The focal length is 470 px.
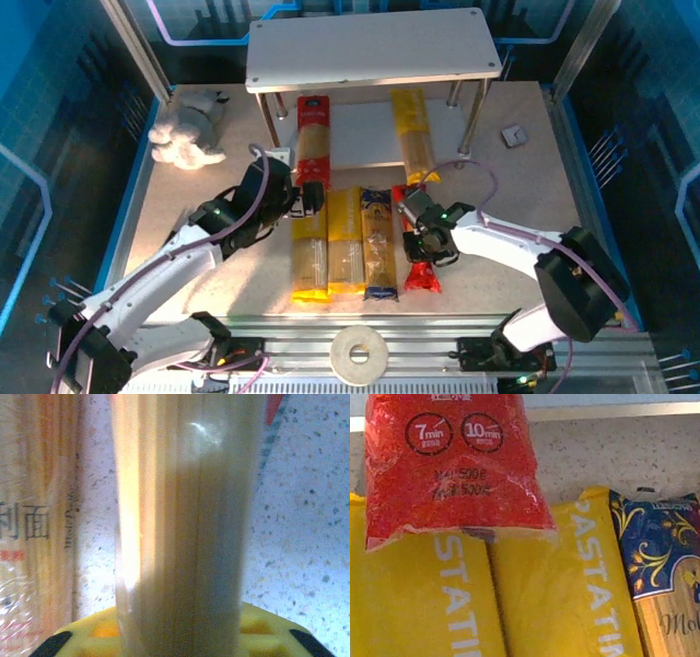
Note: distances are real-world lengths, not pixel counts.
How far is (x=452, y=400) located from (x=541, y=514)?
0.068 m

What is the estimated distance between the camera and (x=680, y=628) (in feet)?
0.927

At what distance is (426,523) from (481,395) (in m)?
0.066

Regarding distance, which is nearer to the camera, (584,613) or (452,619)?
(452,619)

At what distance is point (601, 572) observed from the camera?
0.287 meters

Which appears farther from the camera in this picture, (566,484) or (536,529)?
(566,484)

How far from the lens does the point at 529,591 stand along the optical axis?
27.6 centimetres

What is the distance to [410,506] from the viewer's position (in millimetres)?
209

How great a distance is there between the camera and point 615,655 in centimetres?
27.2

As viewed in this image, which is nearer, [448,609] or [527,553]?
[448,609]

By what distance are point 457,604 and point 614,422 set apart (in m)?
0.195

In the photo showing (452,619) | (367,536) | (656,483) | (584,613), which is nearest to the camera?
(367,536)

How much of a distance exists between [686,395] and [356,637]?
0.816 ft

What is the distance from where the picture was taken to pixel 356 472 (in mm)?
292

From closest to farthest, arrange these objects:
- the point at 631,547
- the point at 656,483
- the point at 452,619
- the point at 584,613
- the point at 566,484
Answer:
the point at 452,619 < the point at 584,613 < the point at 631,547 < the point at 566,484 < the point at 656,483

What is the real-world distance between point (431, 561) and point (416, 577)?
1.3 cm

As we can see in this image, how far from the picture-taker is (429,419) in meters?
0.213

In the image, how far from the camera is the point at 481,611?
0.262 meters

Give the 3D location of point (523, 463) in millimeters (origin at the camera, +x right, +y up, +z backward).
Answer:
(-1, 29, -220)

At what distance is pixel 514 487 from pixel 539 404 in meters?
0.073

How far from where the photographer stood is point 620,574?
29.4 centimetres

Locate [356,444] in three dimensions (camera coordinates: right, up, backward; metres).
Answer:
(-0.109, 0.052, -0.298)

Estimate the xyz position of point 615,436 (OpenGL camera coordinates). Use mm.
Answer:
(70, 68, -357)
